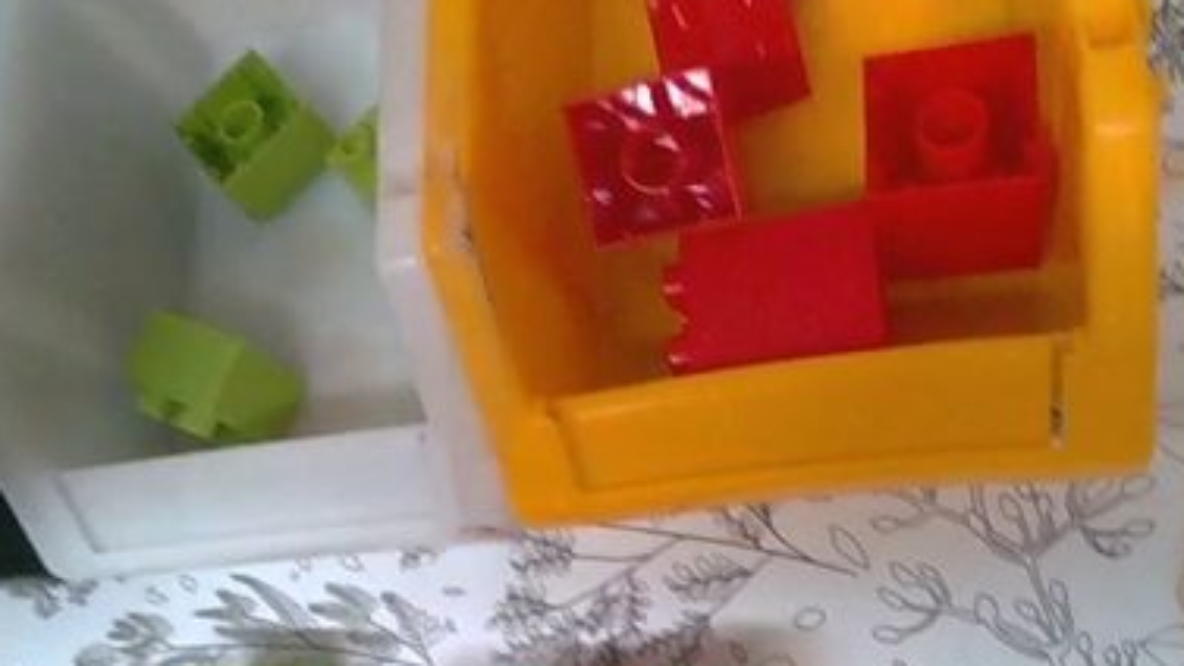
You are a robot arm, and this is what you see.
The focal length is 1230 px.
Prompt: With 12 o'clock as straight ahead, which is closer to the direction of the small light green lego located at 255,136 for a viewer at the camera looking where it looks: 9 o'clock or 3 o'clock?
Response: 9 o'clock.

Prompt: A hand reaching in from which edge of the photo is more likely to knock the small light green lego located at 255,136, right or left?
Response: Left.

